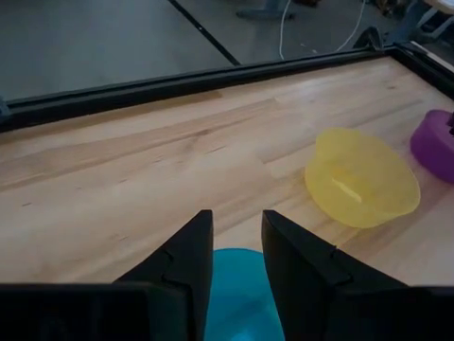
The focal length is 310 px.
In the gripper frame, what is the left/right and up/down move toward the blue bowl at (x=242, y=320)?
13 millimetres to the right, 129 millimetres down.
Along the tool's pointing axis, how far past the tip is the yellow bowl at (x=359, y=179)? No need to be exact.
Around 254 millimetres.
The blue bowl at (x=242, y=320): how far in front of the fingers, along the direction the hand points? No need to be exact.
Around 83 millimetres.
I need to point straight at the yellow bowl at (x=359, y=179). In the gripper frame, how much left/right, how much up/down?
170 millimetres to the right, 79 millimetres down.
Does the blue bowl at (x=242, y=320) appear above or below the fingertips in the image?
Below.
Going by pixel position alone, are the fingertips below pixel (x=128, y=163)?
Yes.
